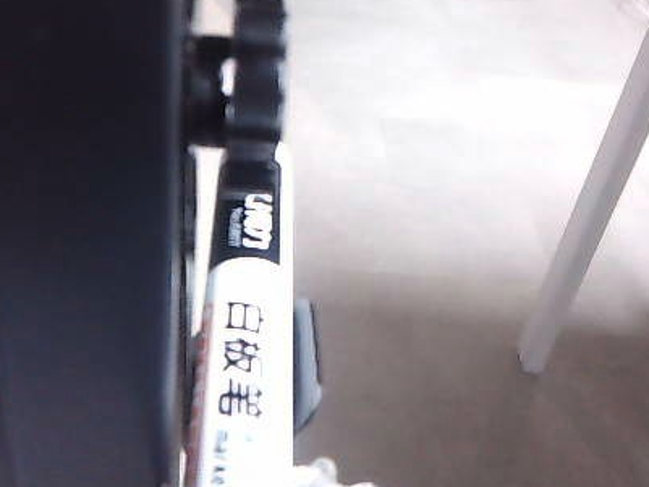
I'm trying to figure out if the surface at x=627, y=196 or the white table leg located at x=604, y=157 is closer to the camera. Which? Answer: the white table leg located at x=604, y=157
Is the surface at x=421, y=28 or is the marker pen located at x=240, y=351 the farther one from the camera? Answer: the surface at x=421, y=28
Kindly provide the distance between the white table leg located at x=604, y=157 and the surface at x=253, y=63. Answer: 105.4 cm
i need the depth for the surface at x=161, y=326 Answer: 7.7 cm
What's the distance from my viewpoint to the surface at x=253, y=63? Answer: 8.3 cm
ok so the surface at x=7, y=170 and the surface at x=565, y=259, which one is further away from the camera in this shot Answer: the surface at x=565, y=259
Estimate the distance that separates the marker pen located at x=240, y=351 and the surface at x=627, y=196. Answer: 179.0 cm
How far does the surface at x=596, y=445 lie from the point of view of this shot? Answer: 118.3 cm
